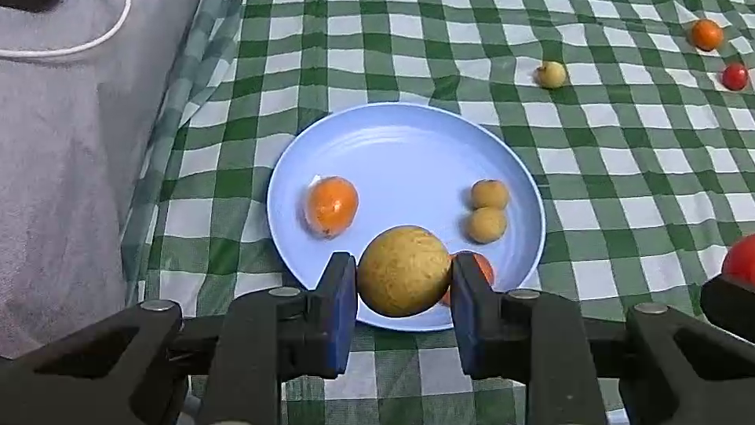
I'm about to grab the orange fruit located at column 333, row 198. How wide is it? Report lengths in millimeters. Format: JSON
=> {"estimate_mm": 35}
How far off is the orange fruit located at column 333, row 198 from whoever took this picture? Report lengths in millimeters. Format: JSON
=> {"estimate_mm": 388}
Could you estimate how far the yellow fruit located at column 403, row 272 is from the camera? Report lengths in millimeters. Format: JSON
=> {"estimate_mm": 138}
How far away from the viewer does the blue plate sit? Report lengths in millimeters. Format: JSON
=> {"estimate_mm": 449}
